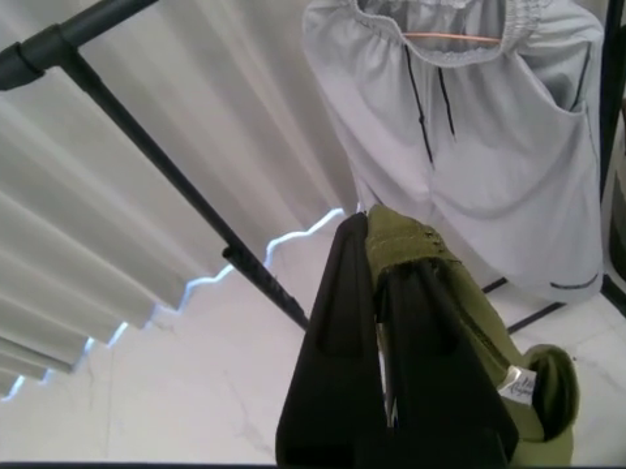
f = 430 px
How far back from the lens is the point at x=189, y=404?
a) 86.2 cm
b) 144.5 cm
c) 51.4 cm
b
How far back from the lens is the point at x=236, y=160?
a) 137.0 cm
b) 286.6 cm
a
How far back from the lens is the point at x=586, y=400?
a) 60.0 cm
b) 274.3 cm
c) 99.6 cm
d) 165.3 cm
c
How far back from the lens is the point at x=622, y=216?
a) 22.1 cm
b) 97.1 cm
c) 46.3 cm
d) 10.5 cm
b
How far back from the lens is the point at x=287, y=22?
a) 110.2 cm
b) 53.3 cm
a
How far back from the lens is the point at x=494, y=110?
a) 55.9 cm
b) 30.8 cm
a
